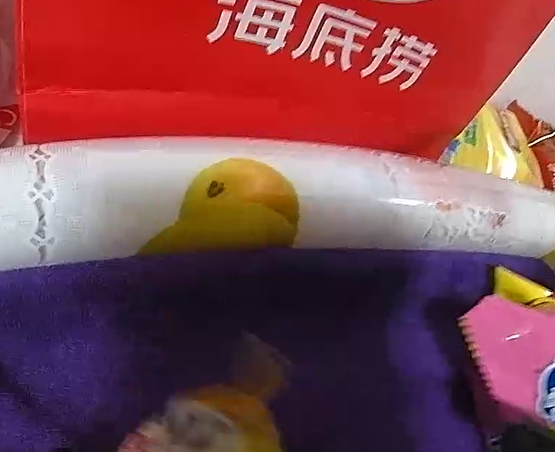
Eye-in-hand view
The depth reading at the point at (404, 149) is 23.0 centimetres.
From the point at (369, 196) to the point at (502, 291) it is 9.5 centimetres.
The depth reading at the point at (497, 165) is 29.4 centimetres.
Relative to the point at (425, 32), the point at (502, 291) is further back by 3.1 centimetres.
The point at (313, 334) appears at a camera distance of 16.9 centimetres.
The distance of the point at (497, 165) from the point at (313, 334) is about 21.4 centimetres.
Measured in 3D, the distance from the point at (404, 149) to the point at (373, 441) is 14.6 centimetres.
